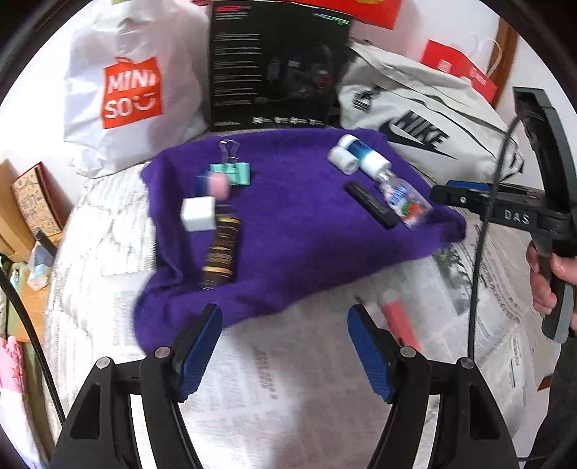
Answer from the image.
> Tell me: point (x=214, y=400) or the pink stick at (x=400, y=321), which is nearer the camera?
Point (x=214, y=400).
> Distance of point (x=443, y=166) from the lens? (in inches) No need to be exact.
12 inches.
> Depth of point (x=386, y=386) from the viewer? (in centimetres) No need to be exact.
6 centimetres.
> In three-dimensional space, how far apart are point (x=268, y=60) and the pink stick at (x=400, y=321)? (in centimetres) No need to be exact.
37 centimetres.
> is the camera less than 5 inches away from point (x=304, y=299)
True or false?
False.
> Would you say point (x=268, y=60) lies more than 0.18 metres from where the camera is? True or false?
True.
